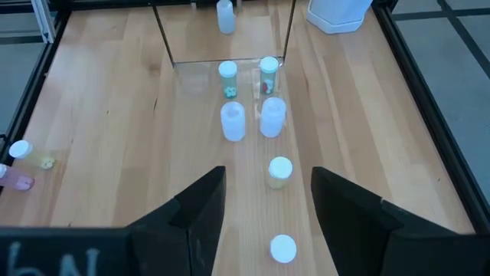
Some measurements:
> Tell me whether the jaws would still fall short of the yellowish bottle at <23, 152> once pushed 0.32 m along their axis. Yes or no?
No.
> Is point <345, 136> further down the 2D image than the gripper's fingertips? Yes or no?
No.
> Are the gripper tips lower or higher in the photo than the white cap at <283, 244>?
Higher.
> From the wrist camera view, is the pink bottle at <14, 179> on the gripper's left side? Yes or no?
Yes.
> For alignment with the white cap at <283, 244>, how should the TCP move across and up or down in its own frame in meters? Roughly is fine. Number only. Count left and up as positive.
(-0.03, -0.14)
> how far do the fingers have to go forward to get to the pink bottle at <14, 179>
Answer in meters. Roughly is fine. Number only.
0.22
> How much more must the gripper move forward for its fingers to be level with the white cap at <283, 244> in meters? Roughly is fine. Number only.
0.10
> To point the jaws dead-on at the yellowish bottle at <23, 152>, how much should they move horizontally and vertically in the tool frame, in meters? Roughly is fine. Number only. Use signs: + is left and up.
(+0.33, -0.09)
